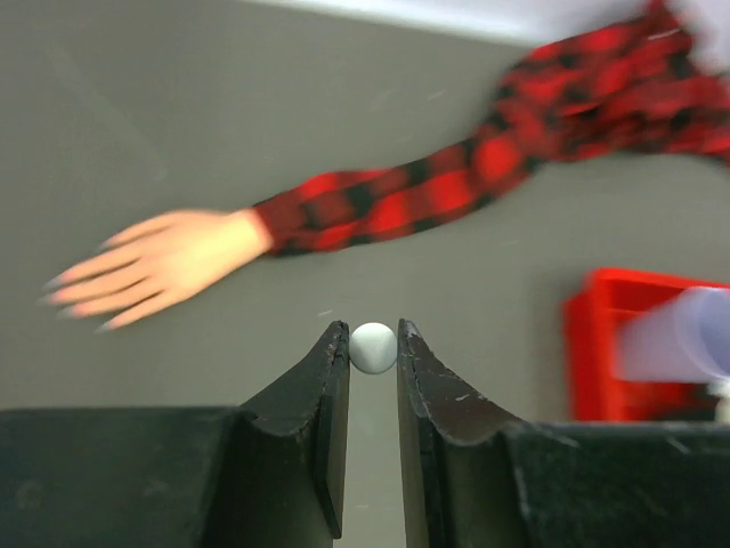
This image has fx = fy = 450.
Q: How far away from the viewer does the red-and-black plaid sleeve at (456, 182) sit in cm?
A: 50.1
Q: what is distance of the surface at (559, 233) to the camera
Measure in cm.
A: 55.6
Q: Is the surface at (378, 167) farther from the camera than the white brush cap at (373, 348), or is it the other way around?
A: surface at (378, 167)
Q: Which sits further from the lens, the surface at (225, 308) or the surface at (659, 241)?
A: surface at (659, 241)
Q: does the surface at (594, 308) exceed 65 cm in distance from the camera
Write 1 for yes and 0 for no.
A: 0
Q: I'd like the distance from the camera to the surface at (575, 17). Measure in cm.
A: 65.3
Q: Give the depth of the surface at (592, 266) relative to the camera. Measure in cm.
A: 55.2
